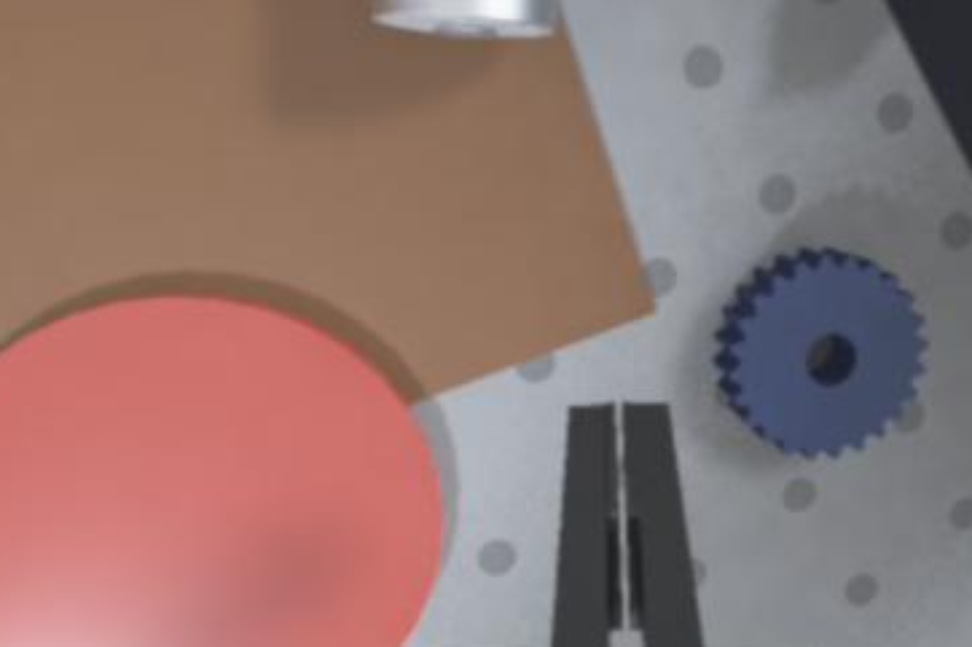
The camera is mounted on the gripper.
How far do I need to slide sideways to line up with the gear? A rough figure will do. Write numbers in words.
right: fifty-three millimetres
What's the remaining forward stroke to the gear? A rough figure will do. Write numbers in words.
fifty-five millimetres
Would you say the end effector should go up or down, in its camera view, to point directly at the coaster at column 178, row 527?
down
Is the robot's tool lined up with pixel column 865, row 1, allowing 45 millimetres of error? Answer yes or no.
no
